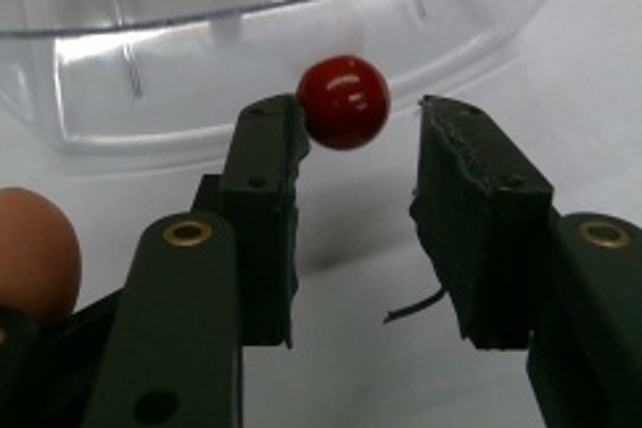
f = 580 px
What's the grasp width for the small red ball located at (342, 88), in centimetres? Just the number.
1.4

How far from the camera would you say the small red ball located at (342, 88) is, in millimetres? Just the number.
94

